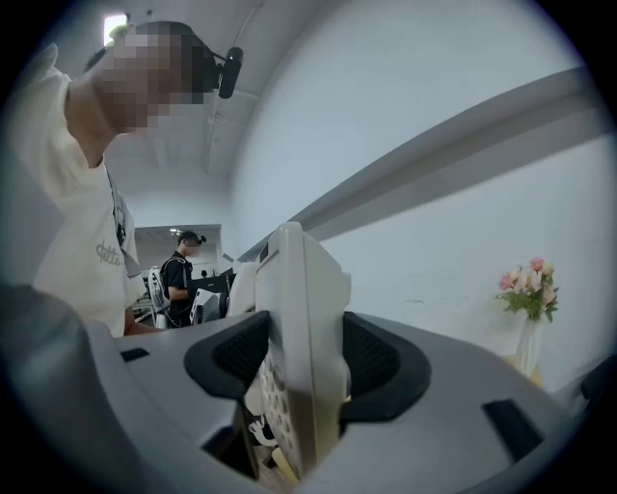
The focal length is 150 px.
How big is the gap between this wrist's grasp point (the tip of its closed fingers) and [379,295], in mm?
626

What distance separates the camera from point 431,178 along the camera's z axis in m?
0.396

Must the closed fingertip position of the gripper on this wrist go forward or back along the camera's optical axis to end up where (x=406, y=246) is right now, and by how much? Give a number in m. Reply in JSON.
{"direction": "forward", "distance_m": 0.394}

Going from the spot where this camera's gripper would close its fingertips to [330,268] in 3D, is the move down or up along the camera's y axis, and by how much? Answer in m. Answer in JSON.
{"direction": "up", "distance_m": 0.037}

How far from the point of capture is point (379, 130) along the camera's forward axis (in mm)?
371

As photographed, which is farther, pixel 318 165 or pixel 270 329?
pixel 318 165

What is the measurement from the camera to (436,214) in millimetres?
402

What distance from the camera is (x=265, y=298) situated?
0.104 m

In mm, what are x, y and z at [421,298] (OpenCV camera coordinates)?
(437, 210, 452)

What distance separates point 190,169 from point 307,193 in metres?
3.112

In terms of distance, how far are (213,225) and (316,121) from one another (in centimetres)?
261.2

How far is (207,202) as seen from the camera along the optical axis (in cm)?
241.9

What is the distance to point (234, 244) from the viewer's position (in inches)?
99.21

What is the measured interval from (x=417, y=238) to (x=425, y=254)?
0.063m

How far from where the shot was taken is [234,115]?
143.2cm

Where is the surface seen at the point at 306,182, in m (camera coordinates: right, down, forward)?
(-0.007, -0.307, 0.701)

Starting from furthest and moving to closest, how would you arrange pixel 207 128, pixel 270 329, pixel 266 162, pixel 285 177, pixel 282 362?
pixel 207 128, pixel 266 162, pixel 285 177, pixel 270 329, pixel 282 362

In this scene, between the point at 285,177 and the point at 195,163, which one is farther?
the point at 195,163

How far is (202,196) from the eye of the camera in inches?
93.64

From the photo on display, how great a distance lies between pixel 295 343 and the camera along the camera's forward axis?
7.1 centimetres

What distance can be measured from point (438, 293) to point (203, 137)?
3.242 m

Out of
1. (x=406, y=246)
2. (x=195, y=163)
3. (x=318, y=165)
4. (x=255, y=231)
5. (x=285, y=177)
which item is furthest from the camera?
(x=195, y=163)

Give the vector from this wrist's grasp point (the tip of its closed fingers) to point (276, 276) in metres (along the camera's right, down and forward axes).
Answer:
(-0.012, -0.033, -0.019)

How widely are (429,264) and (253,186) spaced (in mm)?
1556

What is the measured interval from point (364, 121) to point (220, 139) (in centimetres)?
238.4

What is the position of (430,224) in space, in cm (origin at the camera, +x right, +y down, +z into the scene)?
(43.4, -6.9, 42.2)

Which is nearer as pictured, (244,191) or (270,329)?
(270,329)
